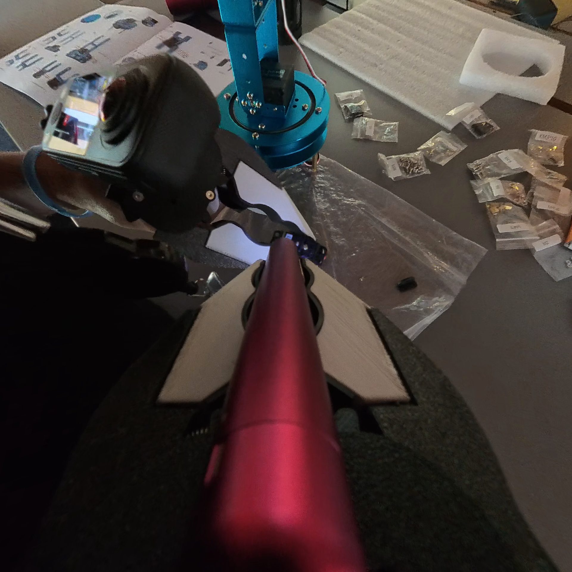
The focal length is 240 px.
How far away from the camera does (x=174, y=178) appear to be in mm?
84

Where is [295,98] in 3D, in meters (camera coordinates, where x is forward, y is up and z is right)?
(0.249, 0.195, 0.010)

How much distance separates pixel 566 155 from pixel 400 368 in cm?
43.4

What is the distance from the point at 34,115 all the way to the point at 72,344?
0.459 m

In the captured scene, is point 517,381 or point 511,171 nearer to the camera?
point 517,381

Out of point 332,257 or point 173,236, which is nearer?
point 173,236

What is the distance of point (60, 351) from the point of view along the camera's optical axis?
145mm

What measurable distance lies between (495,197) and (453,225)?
2.21 inches

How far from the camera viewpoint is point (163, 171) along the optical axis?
0.265 feet

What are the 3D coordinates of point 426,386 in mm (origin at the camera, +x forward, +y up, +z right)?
(66, -28, 39)

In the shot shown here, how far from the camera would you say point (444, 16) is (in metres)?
0.420

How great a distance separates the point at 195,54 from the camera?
416 millimetres

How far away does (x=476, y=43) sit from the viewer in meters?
0.362

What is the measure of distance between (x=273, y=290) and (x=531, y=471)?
0.264 meters

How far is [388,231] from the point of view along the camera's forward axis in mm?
272

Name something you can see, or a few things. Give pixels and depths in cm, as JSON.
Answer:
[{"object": "servo", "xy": [309, 247], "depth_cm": 22.6}, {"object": "red electric screwdriver", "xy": [278, 402], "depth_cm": 4.6}]

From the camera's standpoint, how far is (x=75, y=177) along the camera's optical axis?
0.165 meters

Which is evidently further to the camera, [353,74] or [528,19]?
[528,19]
